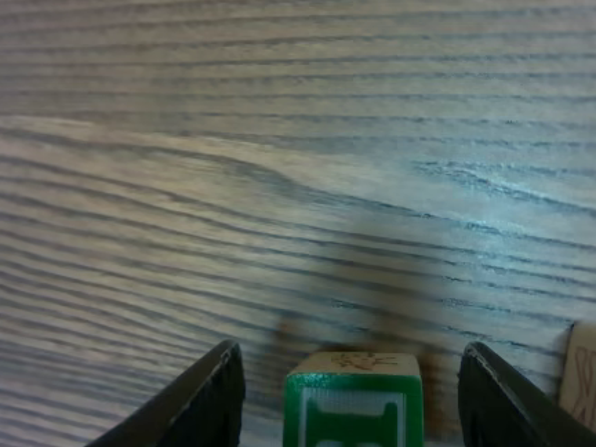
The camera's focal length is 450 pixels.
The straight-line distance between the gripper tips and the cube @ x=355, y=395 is 0.7cm.
